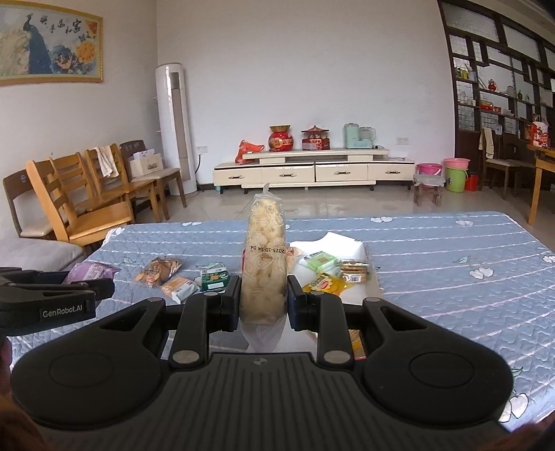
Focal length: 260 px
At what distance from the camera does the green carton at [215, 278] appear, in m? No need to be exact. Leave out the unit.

0.5

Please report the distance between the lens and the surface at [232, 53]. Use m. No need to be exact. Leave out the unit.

2.4

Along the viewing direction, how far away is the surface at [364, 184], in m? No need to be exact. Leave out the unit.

2.5

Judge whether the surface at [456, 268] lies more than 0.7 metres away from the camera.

no

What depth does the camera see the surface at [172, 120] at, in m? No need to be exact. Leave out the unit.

2.5

